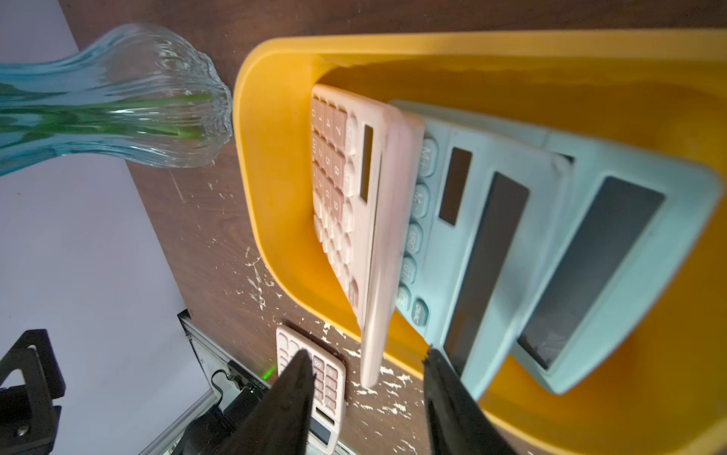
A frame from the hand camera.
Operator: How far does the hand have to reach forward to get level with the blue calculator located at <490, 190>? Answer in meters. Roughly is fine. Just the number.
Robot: 0.03
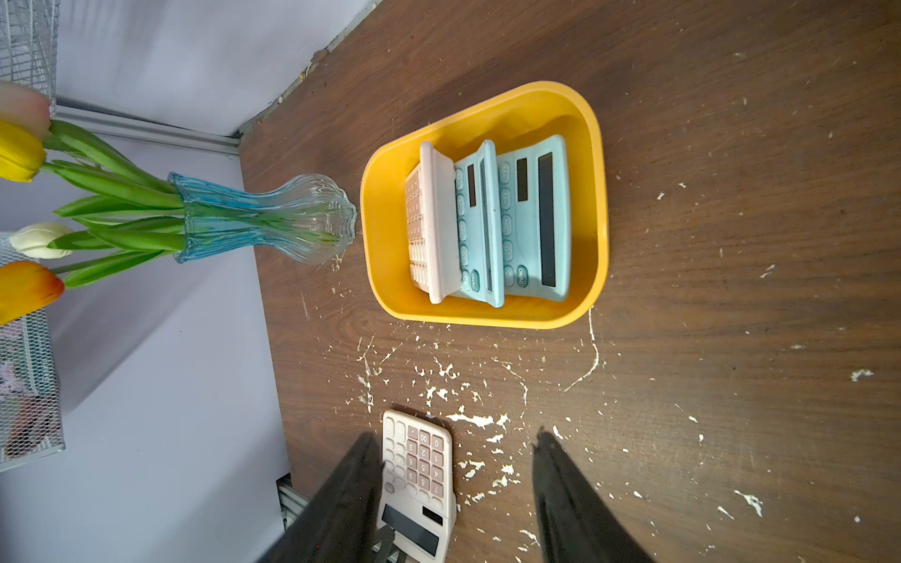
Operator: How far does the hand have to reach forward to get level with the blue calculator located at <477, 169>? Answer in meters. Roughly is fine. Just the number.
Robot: 0.21
